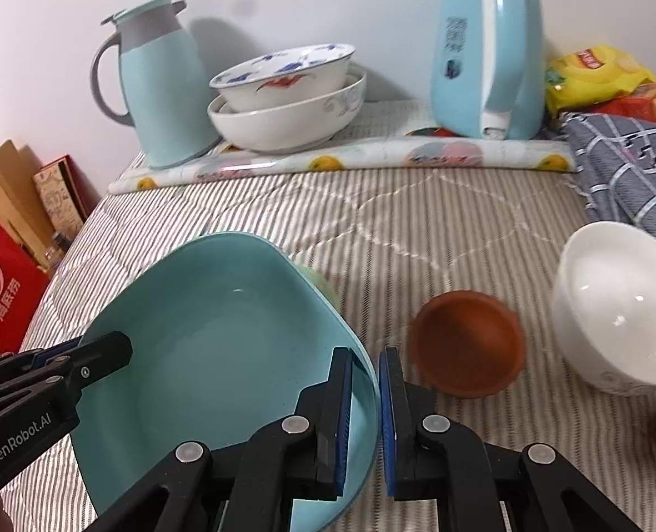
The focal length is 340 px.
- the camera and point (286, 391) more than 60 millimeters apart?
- yep
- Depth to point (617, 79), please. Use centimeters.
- around 26.5 centimeters
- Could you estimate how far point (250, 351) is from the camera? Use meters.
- around 0.148 meters
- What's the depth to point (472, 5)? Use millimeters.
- around 247 millimeters
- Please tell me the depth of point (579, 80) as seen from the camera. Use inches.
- around 11.6 inches
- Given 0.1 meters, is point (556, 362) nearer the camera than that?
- nope
